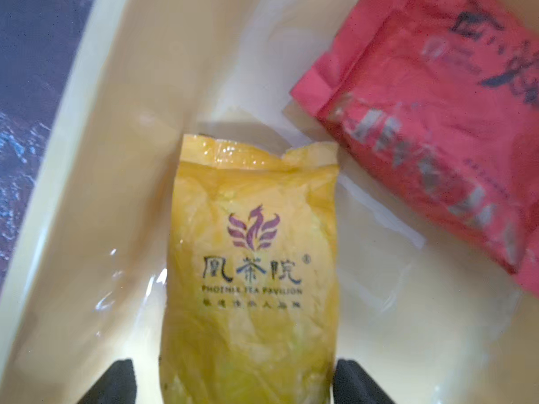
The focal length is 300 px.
Prompt: How far apart are the jaw tips and the yellow tea bag seen at (250, 320)?
Response: 0.020 meters

Prompt: Going 0.04 meters along the direction the fingers point: short of the red sachet seen at (476, 122) still?
Response: no

Prompt: Give the up/down error between the gripper's forward axis and the red sachet seen at (476, 122), measured in the wrist camera view.
Response: 0.070 meters up

Prompt: Does the red sachet seen at (476, 122) lie on the left-hand or right-hand side of the gripper?
Response: right

